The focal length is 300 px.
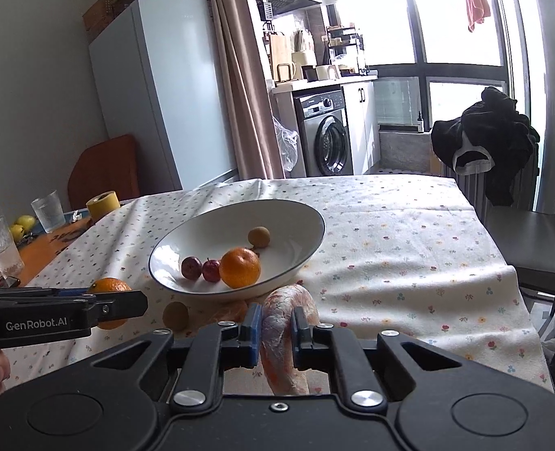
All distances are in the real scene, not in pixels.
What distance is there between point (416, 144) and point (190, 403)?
2.89 m

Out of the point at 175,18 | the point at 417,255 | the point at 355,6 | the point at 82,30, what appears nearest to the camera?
the point at 417,255

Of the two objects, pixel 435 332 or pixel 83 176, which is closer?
pixel 435 332

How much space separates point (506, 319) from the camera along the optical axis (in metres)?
0.20

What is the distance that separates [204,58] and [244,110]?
12.11 inches

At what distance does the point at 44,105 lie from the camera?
103.9 cm

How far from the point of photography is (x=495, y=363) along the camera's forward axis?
168mm

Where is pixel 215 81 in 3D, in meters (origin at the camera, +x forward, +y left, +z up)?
(1.228, 0.277, 0.644)

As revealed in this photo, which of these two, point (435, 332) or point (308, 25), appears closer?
point (435, 332)

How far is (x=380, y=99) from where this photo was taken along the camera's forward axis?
2.68m

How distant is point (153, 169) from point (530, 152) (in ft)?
4.96

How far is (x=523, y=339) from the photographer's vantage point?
0.17 meters

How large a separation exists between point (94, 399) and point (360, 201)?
18.02 inches

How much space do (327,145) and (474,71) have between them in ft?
5.23

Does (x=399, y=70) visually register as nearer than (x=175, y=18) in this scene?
No

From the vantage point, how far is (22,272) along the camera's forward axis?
0.47m

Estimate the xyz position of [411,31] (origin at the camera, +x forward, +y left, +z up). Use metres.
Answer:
(2.121, -1.200, 1.769)

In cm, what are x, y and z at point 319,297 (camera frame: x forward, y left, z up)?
(28.8, -4.1, -7.0)

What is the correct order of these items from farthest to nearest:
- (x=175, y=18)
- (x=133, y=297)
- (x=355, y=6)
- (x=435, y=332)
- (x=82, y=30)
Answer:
1. (x=355, y=6)
2. (x=82, y=30)
3. (x=175, y=18)
4. (x=435, y=332)
5. (x=133, y=297)

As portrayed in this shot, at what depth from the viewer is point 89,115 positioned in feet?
4.10

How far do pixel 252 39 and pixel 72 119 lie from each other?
0.96 meters

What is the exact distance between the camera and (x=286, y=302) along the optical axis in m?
0.13

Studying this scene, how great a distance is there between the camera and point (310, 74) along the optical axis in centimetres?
196.3
